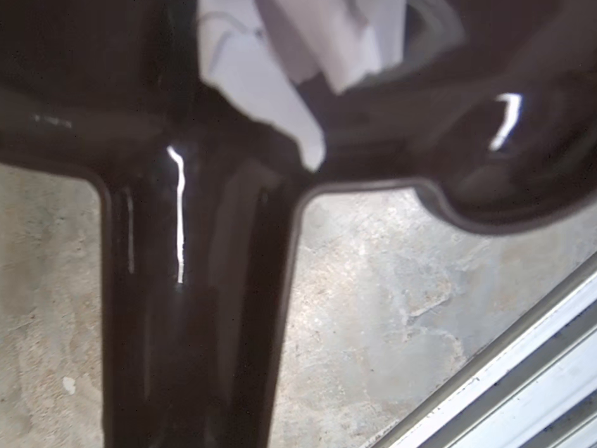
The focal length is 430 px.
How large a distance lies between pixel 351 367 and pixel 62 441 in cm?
15.0

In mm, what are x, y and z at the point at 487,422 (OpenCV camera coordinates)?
(79, 83, 214)

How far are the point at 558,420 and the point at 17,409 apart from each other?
25.3 centimetres

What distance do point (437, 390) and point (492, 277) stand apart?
0.051 metres

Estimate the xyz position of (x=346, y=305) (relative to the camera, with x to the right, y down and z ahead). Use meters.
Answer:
(0.018, 0.034, 0.196)

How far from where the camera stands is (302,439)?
20.6 cm

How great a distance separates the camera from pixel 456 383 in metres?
0.211

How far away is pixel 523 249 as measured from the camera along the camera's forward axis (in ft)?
0.663

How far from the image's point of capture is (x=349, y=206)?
189 millimetres

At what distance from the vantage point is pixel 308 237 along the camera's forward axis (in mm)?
188

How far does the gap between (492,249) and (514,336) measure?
0.123 ft

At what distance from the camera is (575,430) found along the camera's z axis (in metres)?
0.220

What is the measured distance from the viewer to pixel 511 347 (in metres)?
0.208

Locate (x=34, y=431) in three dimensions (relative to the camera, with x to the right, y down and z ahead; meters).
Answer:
(-0.136, 0.102, 0.186)

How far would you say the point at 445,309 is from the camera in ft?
0.666

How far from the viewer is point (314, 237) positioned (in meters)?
0.189
